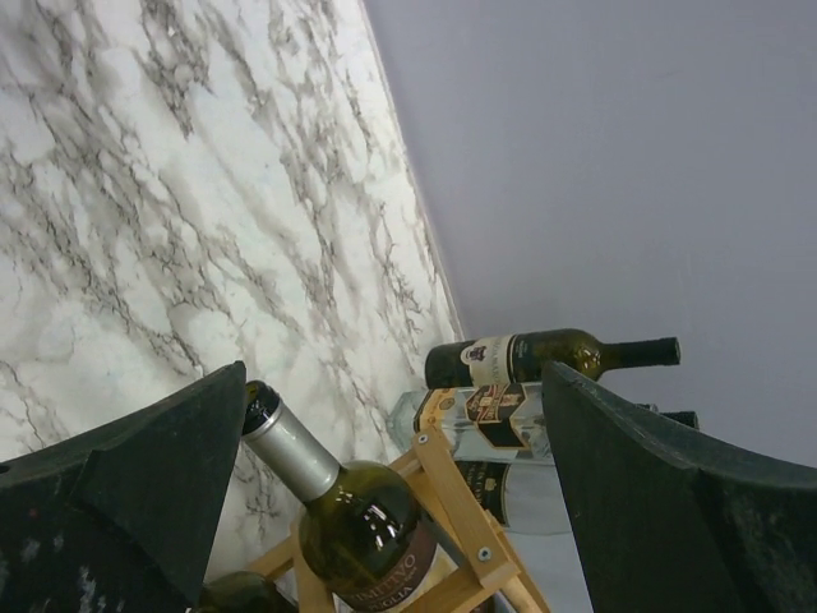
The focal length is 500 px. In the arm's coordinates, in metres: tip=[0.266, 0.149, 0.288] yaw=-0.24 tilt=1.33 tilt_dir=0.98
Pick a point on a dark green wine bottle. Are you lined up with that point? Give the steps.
Dark green wine bottle: pixel (236, 593)
Going straight down, the gripper lands at: (40, 419)
Gap right in the picture ≈ 0.090 m
Gap up in the picture ≈ -0.102 m
Picture right, in the arm's axes = (cos(yaw), sin(yaw)) = (cos(-0.24), sin(-0.24)) = (0.971, -0.238)
Picture up, in the arm's axes = (-sin(yaw), cos(yaw)) = (0.238, 0.971)
Move = gap right × picture right + gap up × picture up = 0.090 × (0.971, -0.238) + (-0.102) × (0.238, 0.971) = (0.063, -0.120) m
Goal = tip + move = (0.266, 0.149) + (0.063, -0.120) = (0.329, 0.029) m
Length of the move = √(0.063² + (-0.120)²) = 0.136 m
Lined up (within 0.02 m)? 0.136 ≥ 0.02, so no
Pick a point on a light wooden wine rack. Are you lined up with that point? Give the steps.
Light wooden wine rack: pixel (492, 568)
Going straight down, the gripper lands at: (40, 419)
Gap right in the picture ≈ 0.140 m
Gap up in the picture ≈ -0.081 m
Picture right, in the arm's axes = (cos(yaw), sin(yaw)) = (cos(-0.24), sin(-0.24)) = (0.971, -0.238)
Picture up, in the arm's axes = (-sin(yaw), cos(yaw)) = (0.238, 0.971)
Move = gap right × picture right + gap up × picture up = 0.140 × (0.971, -0.238) + (-0.081) × (0.238, 0.971) = (0.117, -0.112) m
Goal = tip + move = (0.266, 0.149) + (0.117, -0.112) = (0.383, 0.037) m
Length of the move = √(0.117² + (-0.112)²) = 0.162 m
Lined up (within 0.02 m)? 0.162 ≥ 0.02, so no
